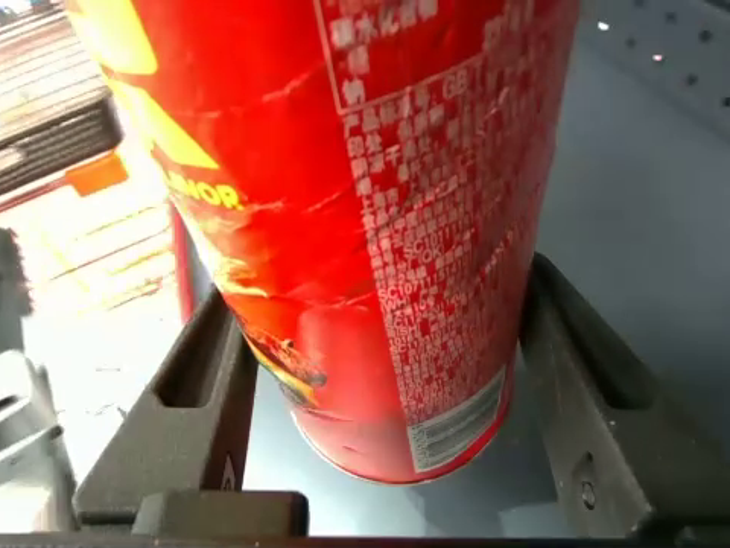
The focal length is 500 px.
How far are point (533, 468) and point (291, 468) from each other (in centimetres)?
9.8

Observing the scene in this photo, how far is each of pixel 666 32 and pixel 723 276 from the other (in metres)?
0.152

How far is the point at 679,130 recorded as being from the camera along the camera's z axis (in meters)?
0.297

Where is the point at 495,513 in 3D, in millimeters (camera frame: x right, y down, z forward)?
(49, 91, 188)

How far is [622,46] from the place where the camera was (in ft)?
1.077

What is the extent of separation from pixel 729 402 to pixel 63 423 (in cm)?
45.8

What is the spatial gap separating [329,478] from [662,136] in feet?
0.890

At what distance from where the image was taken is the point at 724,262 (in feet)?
0.782

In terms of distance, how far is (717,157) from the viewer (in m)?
0.278

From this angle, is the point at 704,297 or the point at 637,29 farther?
the point at 637,29

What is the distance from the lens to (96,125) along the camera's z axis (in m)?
0.592

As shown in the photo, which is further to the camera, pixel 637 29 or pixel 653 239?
pixel 637 29

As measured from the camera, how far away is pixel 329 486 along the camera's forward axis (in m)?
0.202

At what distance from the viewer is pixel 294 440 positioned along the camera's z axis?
21.5cm

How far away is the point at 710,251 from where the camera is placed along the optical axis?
24.3 centimetres

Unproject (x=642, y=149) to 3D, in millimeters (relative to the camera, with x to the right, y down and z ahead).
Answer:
(165, -74, 294)

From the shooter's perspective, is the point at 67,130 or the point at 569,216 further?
the point at 67,130
